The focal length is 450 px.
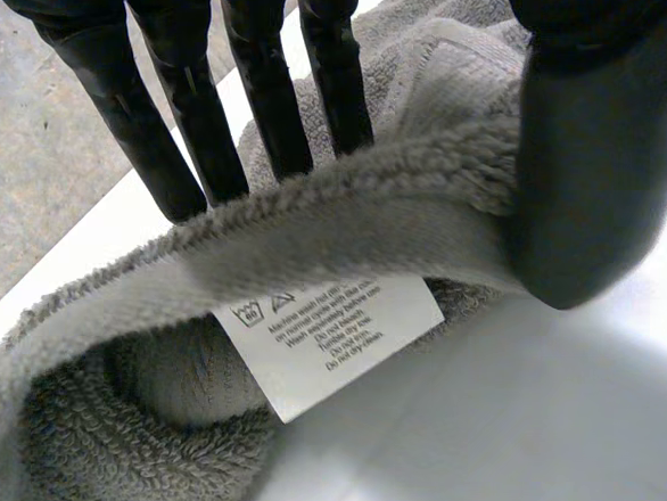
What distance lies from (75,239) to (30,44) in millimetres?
218

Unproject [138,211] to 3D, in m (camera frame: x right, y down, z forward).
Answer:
(-0.196, -0.039, 0.442)

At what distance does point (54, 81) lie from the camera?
496 millimetres

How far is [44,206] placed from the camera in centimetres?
52.3

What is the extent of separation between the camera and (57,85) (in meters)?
0.500

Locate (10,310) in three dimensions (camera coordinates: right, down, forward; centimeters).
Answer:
(-34.8, 6.4, 46.9)

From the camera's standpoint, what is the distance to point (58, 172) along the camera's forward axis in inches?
20.54

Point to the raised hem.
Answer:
(356, 216)

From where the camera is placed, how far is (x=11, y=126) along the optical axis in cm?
48.6

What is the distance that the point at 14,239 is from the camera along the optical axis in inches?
20.26

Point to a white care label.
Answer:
(328,342)

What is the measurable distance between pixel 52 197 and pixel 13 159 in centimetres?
5.7

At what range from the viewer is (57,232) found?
53.7 centimetres

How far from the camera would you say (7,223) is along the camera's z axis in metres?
0.507
